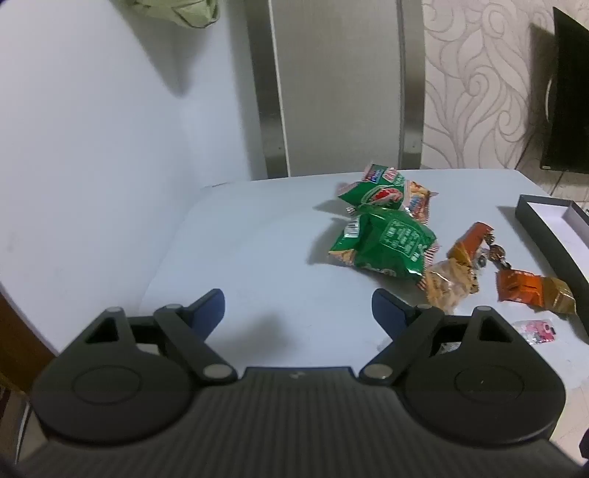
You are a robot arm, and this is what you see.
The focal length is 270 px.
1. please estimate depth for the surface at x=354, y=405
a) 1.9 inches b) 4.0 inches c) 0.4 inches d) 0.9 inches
a)
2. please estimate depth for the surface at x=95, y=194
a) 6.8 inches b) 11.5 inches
b)
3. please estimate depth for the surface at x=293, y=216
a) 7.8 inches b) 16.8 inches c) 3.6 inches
b)
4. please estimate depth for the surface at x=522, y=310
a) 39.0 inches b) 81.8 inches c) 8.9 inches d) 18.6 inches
c)
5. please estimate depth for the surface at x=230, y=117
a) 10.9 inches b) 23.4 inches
b)
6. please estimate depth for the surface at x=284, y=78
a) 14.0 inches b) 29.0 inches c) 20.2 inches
c)
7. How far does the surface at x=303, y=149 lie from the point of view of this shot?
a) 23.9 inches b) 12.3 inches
a)
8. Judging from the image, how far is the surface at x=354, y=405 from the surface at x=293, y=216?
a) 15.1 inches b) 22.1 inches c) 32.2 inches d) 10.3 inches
a)
